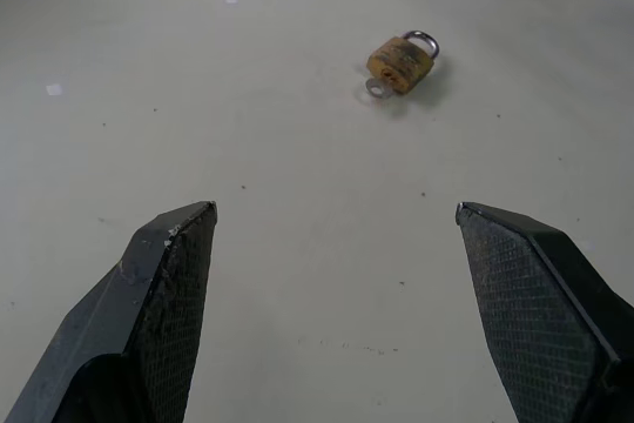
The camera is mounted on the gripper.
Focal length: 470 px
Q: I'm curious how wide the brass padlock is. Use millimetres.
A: ~23 millimetres
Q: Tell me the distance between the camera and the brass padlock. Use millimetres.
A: ~205 millimetres
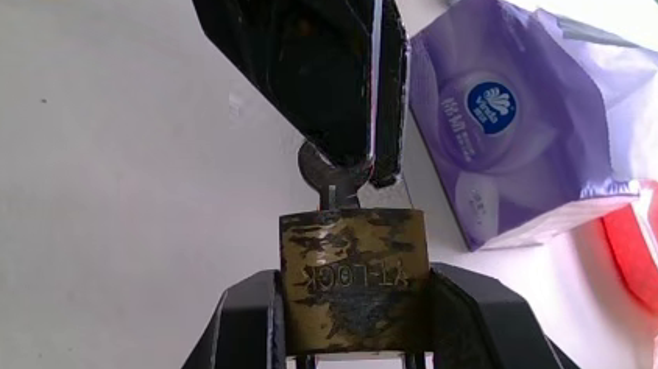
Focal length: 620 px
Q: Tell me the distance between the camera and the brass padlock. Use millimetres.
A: ~97 millimetres
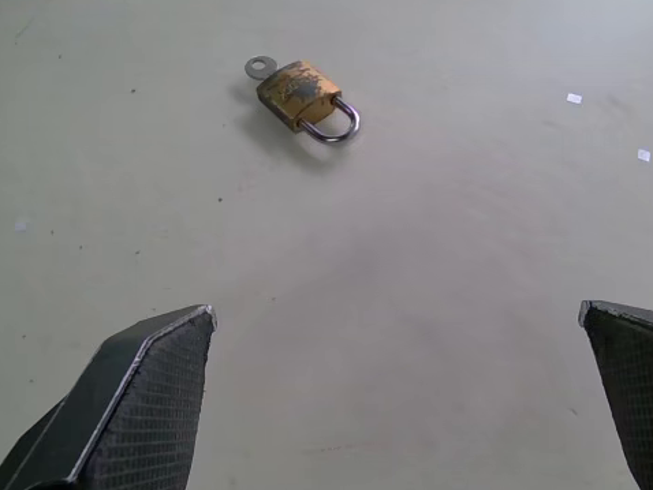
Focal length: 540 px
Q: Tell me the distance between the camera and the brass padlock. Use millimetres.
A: ~200 millimetres
